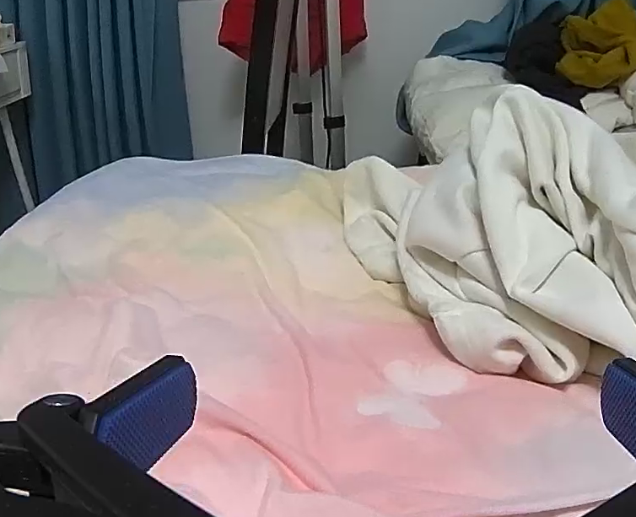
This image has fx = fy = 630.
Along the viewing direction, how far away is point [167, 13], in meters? 1.80 m.
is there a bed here Yes.
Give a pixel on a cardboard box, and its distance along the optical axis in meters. Not visible.
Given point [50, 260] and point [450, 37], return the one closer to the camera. Point [50, 260].
